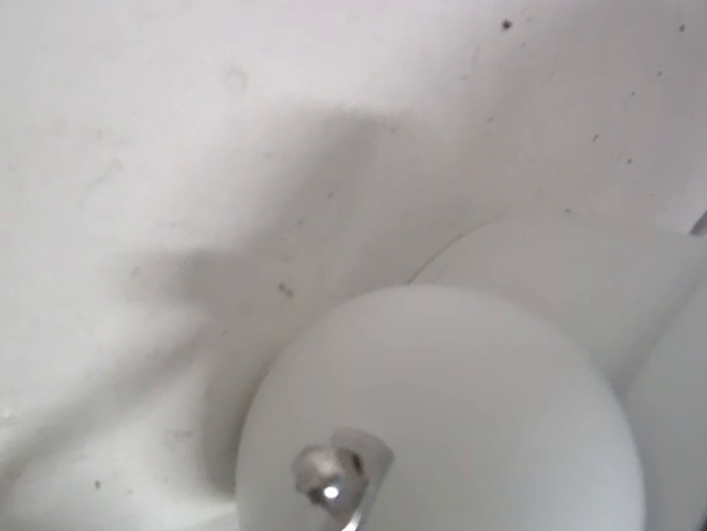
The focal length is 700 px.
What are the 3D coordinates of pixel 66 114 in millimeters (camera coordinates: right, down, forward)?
(-29, -15, 69)

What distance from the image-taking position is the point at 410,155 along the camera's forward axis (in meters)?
0.12

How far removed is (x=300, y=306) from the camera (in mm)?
107

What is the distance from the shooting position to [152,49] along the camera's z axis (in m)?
0.08

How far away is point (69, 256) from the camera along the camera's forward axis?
7.4 cm

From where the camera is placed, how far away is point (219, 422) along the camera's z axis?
0.10 m

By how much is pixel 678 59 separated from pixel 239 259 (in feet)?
0.42

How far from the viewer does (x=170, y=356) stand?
0.09 metres

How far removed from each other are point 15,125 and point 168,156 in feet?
0.06

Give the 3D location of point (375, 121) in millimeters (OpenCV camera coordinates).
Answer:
(2, -19, 107)

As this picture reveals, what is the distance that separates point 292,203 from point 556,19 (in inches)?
2.52

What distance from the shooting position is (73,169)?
71mm

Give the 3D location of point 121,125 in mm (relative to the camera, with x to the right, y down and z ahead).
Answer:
(-25, -14, 75)

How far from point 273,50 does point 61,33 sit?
2.9 cm

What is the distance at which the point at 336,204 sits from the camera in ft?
0.35

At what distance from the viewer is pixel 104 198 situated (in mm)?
75
